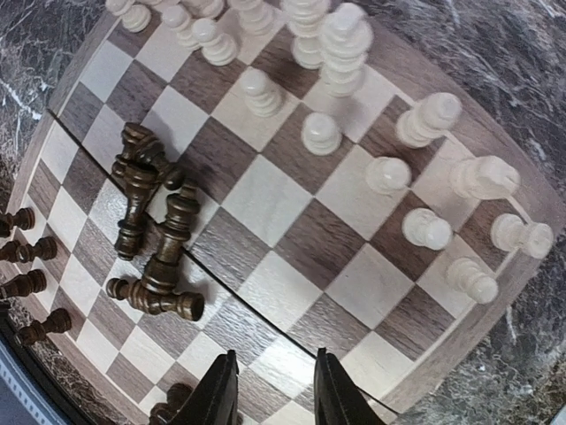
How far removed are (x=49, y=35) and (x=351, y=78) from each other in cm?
25.8

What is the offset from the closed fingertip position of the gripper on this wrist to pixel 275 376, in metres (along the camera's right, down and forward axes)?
(0.000, 0.032, 0.048)

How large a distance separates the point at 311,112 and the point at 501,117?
0.112 m

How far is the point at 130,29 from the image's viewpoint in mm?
135

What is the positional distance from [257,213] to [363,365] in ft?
0.296

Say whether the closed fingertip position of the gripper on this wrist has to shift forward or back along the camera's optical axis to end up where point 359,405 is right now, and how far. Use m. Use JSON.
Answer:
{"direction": "back", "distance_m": 0.031}

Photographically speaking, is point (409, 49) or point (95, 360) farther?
point (95, 360)

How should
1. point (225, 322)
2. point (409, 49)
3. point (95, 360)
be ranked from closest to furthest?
point (409, 49) < point (225, 322) < point (95, 360)

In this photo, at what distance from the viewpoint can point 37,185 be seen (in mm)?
160

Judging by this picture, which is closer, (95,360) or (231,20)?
(231,20)

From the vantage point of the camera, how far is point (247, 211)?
13.6cm

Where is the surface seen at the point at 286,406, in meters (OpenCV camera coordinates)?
(0.006, 0.105, 0.142)

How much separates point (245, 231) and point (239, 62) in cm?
8.0

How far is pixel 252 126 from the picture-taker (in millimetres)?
132

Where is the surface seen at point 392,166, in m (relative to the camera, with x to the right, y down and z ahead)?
(0.040, -0.016, 0.098)

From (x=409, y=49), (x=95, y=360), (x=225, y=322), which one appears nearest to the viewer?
(x=409, y=49)

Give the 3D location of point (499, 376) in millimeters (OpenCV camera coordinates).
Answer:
(149, 109, 143)

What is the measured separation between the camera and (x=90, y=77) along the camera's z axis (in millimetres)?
146

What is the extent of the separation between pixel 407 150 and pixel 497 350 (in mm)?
142

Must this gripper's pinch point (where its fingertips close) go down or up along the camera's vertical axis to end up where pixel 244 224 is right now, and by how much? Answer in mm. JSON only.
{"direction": "up", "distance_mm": 47}

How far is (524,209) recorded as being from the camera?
113 millimetres

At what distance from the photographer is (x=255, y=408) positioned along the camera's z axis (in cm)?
14.6

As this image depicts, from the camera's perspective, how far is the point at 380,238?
12.7cm

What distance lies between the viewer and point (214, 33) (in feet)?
0.352

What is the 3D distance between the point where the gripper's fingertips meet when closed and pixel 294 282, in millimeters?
47

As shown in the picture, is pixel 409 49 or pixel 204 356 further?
pixel 204 356

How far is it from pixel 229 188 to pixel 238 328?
69 millimetres
